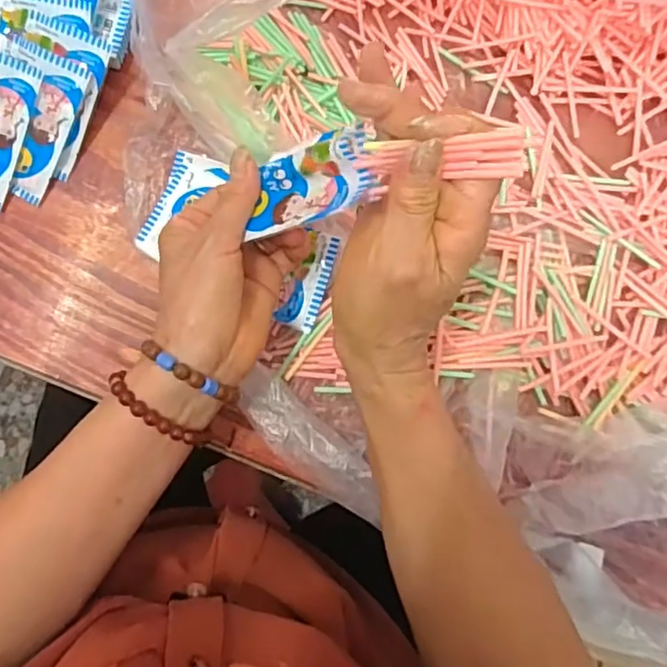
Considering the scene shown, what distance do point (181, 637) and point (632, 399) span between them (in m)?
0.32

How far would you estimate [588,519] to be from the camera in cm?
41.1

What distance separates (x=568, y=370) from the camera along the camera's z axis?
0.45 meters

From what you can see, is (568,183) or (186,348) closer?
(186,348)

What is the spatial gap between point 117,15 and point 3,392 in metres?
0.81

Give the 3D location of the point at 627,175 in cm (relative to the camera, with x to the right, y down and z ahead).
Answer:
(20.5, -11.7, 46.4)

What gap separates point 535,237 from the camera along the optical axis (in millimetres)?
438

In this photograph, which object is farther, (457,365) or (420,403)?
(457,365)

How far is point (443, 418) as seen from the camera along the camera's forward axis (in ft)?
1.09

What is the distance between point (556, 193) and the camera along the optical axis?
45.2 centimetres

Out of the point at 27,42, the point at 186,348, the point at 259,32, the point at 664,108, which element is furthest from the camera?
the point at 664,108

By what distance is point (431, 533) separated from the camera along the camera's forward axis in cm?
34.3

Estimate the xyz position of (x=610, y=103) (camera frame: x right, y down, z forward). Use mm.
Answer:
(197, -170, 460)

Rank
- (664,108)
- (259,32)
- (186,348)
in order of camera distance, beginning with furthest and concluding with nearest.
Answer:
(664,108)
(259,32)
(186,348)

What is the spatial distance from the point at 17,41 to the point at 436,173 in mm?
308

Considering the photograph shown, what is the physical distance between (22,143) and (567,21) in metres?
0.39

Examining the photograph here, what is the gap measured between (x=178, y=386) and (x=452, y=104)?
0.957 feet

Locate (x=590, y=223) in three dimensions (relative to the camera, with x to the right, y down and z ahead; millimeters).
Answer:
(175, -82, 457)

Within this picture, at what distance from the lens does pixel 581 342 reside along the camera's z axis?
1.472 ft

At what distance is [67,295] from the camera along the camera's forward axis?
40.9 centimetres

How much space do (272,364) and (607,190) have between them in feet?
0.89

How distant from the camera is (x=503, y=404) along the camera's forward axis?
0.44 metres
